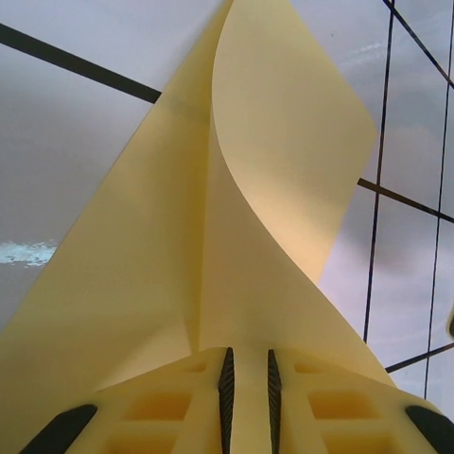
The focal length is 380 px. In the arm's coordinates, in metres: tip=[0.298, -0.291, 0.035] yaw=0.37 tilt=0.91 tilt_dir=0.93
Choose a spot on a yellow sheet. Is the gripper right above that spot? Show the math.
Yellow sheet: at (196, 251)
Where the gripper would land: (186, 342)
Error right in the image ≈ 0.004 m
Error up in the image ≈ 0.027 m
Image right, in the arm's axes = (cos(yaw), sin(yaw)) = (cos(0.37), sin(0.37)) = (0.932, 0.362)
Image up, in the arm's axes = (-sin(yaw), cos(yaw)) = (-0.362, 0.932)
Move = error right · image right + error up · image up = 0.004 · (0.932, 0.362) + 0.027 · (-0.362, 0.932) = (-0.006, 0.027) m
Target = tip + move = (0.298, -0.291) + (-0.006, 0.027) = (0.292, -0.264) m
Length of the move = √((-0.006)² + 0.027²) = 0.028 m
Lined up (within 0.02 m)? 0.028 ≥ 0.02, so no
